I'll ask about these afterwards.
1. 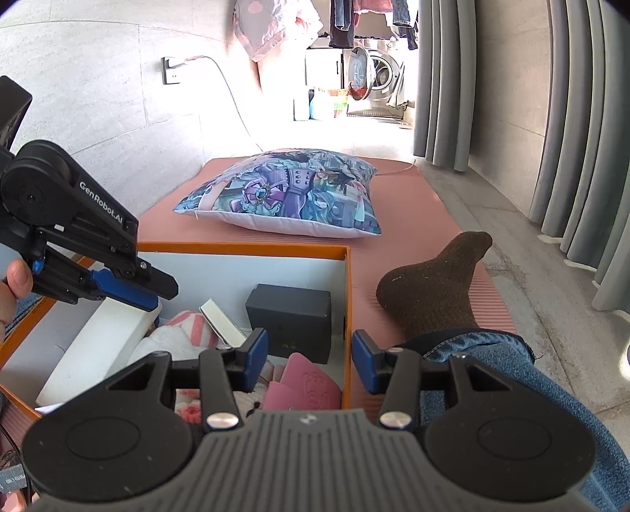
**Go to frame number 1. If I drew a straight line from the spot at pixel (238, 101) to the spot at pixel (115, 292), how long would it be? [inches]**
Around 50.5 in

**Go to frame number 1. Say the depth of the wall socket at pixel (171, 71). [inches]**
Around 26.0 in

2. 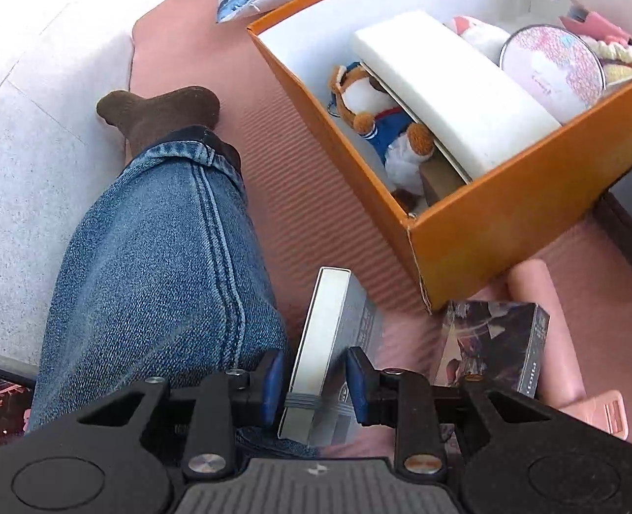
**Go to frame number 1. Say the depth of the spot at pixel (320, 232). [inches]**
Around 18.6 in

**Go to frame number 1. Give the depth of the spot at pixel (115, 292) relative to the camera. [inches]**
Around 6.7 in

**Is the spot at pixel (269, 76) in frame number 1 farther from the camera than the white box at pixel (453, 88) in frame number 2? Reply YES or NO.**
YES

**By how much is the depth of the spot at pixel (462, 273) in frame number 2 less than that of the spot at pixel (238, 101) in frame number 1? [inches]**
39.6 in

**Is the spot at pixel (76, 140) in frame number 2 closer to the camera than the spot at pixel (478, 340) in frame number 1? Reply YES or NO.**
NO

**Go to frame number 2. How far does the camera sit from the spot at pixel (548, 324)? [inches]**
Around 6.5 in

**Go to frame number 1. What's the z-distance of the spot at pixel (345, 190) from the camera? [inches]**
Around 18.0 in

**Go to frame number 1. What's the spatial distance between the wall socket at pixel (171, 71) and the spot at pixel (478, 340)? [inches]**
Around 37.3 in

